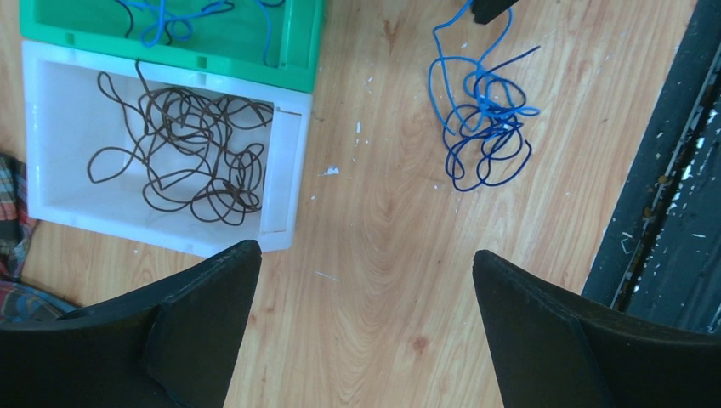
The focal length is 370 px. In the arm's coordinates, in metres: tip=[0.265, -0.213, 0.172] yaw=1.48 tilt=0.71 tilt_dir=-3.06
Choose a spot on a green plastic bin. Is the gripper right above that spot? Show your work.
Green plastic bin: pixel (51, 27)
Where the gripper would land: (396, 197)
Error right in the image ≈ -0.213 m
Error up in the image ≈ 0.114 m
Image right, in the arm's axes = (cos(yaw), sin(yaw)) = (cos(1.48), sin(1.48)) = (0.091, 0.996)
Image up, in the arm's axes = (-sin(yaw), cos(yaw)) = (-0.996, 0.091)
Move = error right · image right + error up · image up = -0.213 · (0.091, 0.996) + 0.114 · (-0.996, 0.091) = (-0.133, -0.202) m
New position = tip + move = (0.265, -0.213) + (-0.133, -0.202) = (0.132, -0.415) m
Length of the move = √((-0.133)² + (-0.202)²) = 0.242 m
Lined up (within 0.02 m)? 0.242 ≥ 0.02, so no
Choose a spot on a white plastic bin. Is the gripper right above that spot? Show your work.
White plastic bin: pixel (73, 118)
Where the gripper would land: (396, 197)
Error right in the image ≈ -0.233 m
Error up in the image ≈ 0.060 m
Image right, in the arm's axes = (cos(yaw), sin(yaw)) = (cos(1.48), sin(1.48)) = (0.091, 0.996)
Image up, in the arm's axes = (-sin(yaw), cos(yaw)) = (-0.996, 0.091)
Move = error right · image right + error up · image up = -0.233 · (0.091, 0.996) + 0.060 · (-0.996, 0.091) = (-0.081, -0.227) m
New position = tip + move = (0.265, -0.213) + (-0.081, -0.227) = (0.184, -0.440) m
Length of the move = √((-0.081)² + (-0.227)²) = 0.241 m
Lined up (within 0.02 m)? 0.241 ≥ 0.02, so no
